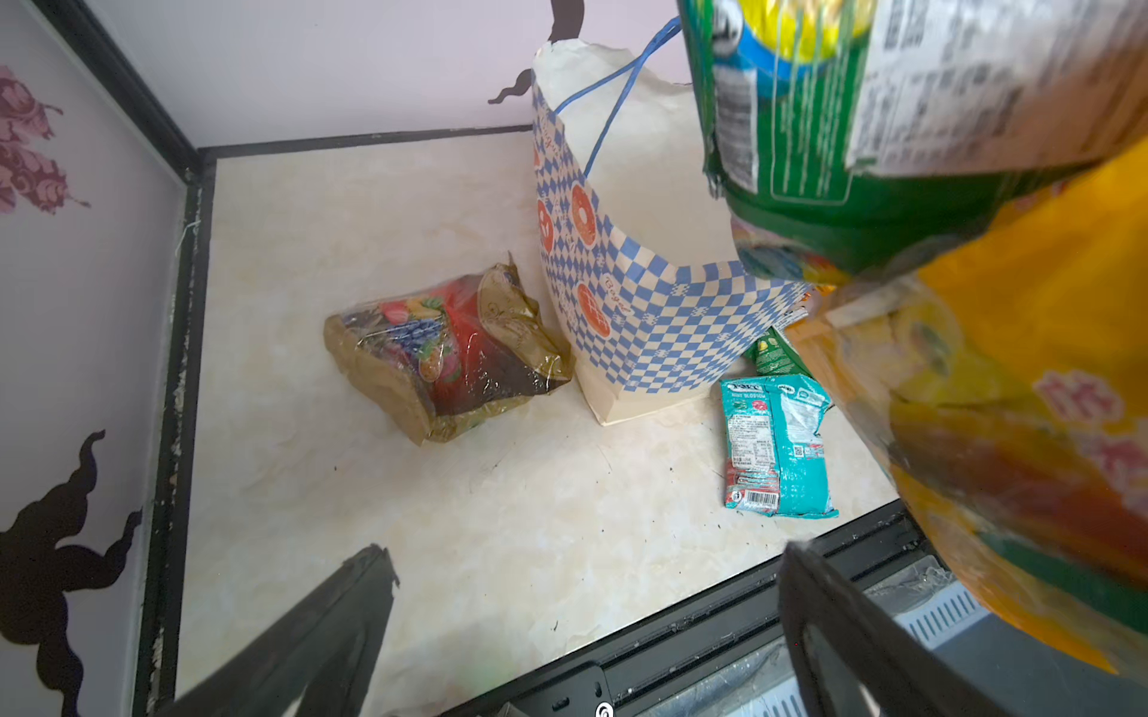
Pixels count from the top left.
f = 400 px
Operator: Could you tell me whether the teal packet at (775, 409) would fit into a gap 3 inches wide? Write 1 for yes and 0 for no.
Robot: 0
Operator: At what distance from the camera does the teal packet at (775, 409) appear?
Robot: 19.5 inches
